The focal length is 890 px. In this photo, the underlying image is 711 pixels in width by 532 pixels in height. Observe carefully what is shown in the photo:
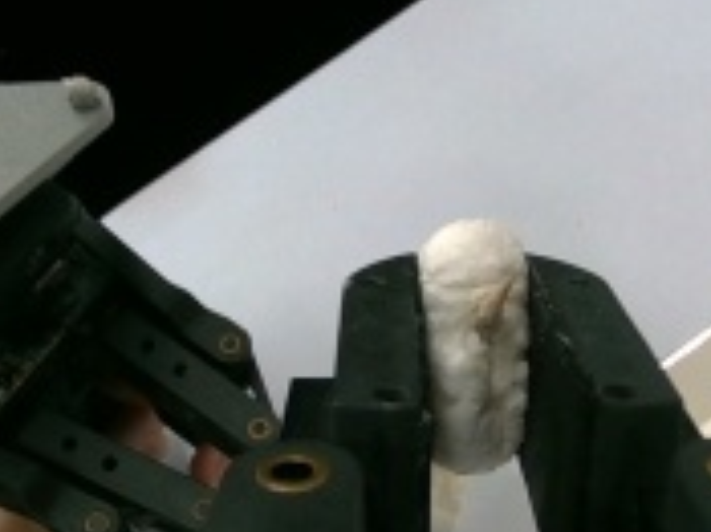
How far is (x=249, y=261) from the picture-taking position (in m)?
0.38

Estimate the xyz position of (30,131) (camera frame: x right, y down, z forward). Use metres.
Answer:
(-0.058, -0.024, 0.161)

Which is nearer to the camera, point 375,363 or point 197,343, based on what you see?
point 375,363

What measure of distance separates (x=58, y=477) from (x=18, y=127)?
0.07 meters

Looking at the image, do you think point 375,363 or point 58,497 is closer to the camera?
point 375,363

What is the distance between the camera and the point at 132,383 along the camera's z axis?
21.1 centimetres

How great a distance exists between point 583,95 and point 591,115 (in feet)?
0.06

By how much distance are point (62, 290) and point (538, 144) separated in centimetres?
19.1

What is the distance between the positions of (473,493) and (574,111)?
0.16 meters

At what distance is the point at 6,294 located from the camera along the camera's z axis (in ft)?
0.58

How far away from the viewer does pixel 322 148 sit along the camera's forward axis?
0.42m

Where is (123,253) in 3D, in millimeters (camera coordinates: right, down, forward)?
(-54, -3, 210)

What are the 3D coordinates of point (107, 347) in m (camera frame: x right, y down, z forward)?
(-0.056, 0.019, 0.204)

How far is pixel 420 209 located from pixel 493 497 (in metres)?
0.14

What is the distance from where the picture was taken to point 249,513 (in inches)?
2.56

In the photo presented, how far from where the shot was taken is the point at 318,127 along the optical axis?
441 millimetres

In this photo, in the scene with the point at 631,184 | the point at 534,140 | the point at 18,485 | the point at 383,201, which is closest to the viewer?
the point at 18,485

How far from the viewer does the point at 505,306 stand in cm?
9.8

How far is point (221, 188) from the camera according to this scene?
0.45 meters

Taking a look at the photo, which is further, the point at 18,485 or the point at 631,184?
the point at 631,184

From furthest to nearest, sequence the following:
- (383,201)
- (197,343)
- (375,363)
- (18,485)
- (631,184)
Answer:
(383,201) → (631,184) → (197,343) → (18,485) → (375,363)

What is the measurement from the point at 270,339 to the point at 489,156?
0.359ft

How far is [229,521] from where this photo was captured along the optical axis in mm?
64
